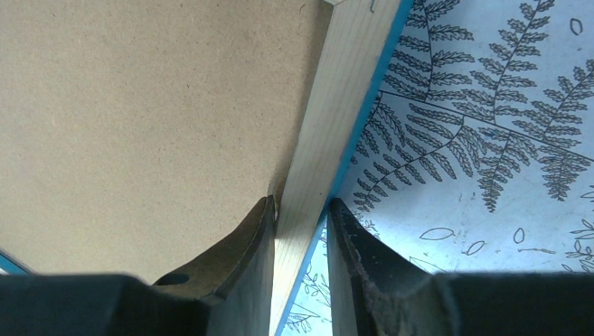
Q1. Roughly how far is point <509, 141> from point <537, 85> in the actual scene?
A1. 1.8 cm

Q2. Quick one: how much further out is point <55, 35> than point <358, 70>?
A2. 5.2 cm

Q3. How far is point <493, 136> from where the picture was taken?
A3. 11.2 cm

Q4. Find the depth of point <537, 85>.
A4. 10.0 cm

Q5. Could you figure out which of point <525, 118> and point <81, 166> is farther away?
A5. point <81, 166>

Q6. Give me the depth of point <509, 141>.
A6. 11.0 cm

Q7. how far is it point <55, 35> to point <81, 166>
A7. 7.2 cm

